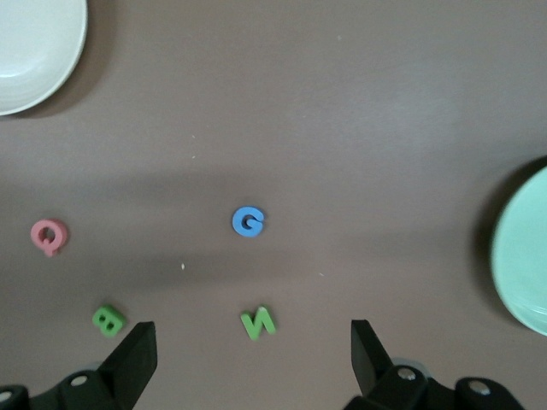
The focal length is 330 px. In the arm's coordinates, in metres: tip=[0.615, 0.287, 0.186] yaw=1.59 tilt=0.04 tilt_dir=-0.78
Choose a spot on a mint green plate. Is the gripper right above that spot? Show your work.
Mint green plate: pixel (519, 243)
Where the gripper would land: (268, 238)
Offset right in the image: about 0.265 m
Offset up in the image: about -0.010 m
Image right, in the arm's axes = (cos(yaw), sin(yaw)) = (cos(1.59), sin(1.59)) = (-0.019, 1.000)
Image up, in the arm's axes = (-sin(yaw), cos(yaw)) = (-1.000, -0.019)
Move = offset right * image right + offset up * image up = 0.265 * (-0.019, 1.000) + (-0.010) * (-1.000, -0.019) = (0.005, 0.265) m
Target = tip + move = (0.615, 0.287) + (0.005, 0.265) = (0.620, 0.552) m
Length of the move = sqrt(0.005^2 + 0.265^2) = 0.265 m
Lined up (within 0.02 m)? 0.265 >= 0.02, so no
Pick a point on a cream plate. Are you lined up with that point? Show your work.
Cream plate: pixel (43, 32)
Where the gripper would land: (268, 238)
Offset right in the image: about -0.212 m
Offset up in the image: about 0.205 m
Image right, in the arm's axes = (cos(yaw), sin(yaw)) = (cos(1.59), sin(1.59)) = (-0.019, 1.000)
Image up, in the arm's axes = (-sin(yaw), cos(yaw)) = (-1.000, -0.019)
Move = offset right * image right + offset up * image up = -0.212 * (-0.019, 1.000) + 0.205 * (-1.000, -0.019) = (-0.201, -0.216) m
Target = tip + move = (0.615, 0.287) + (-0.201, -0.216) = (0.414, 0.071) m
Length of the move = sqrt((-0.201)^2 + (-0.216)^2) = 0.295 m
Lined up (within 0.02 m)? 0.295 >= 0.02, so no
